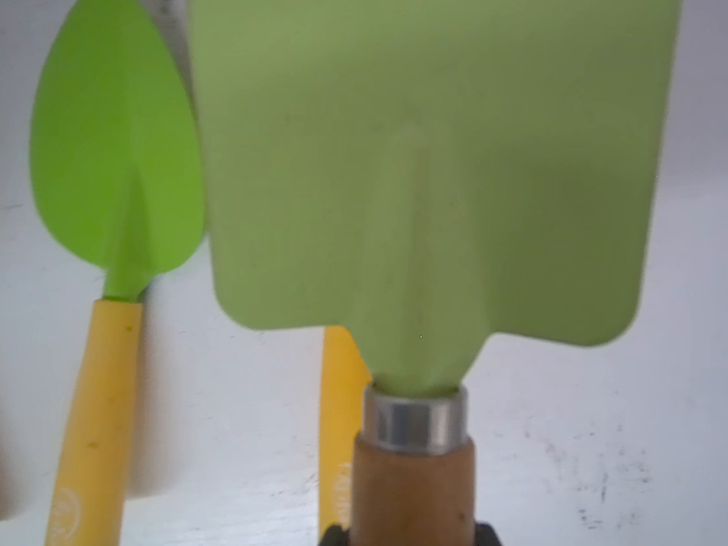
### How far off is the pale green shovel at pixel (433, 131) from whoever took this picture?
7.2 cm

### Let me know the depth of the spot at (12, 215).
20.3 cm

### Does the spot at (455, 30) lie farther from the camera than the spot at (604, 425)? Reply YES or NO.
NO

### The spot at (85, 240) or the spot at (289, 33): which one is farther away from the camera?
the spot at (85, 240)

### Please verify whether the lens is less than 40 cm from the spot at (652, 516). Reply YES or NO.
YES

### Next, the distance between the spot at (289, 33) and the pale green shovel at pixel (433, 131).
2.7 cm

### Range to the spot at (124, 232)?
19.0 cm

